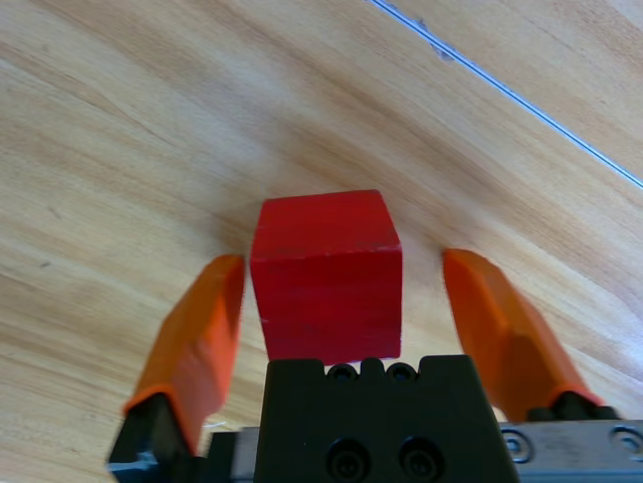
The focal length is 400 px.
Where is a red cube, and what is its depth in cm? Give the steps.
Location: (327, 251)
Endpoints: (254, 286), (401, 272)
Size in the image = √((401 - 254)² + (286 - 272)²) = 148 px
Physical size ≈ 3.8 cm
Depth = focal length × physical size / size in the image = 400 × 3.8 / 148 = 10.3 cm
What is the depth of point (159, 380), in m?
0.08
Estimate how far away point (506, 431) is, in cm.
7.3
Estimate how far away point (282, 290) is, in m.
0.10
